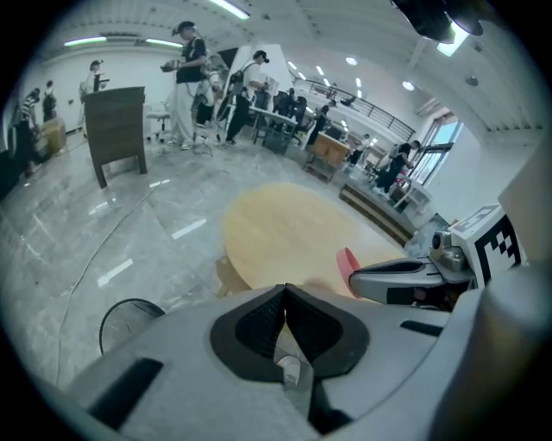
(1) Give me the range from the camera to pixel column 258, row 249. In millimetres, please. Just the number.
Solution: 242
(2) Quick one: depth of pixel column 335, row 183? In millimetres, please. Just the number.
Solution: 2559
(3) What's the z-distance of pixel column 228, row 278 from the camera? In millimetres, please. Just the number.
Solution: 237
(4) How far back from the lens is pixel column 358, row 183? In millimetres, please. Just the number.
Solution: 2446
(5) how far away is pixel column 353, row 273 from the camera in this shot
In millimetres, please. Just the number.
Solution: 147
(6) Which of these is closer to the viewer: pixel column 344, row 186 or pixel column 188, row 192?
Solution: pixel column 188, row 192
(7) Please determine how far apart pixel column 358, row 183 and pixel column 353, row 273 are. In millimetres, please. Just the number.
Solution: 2885
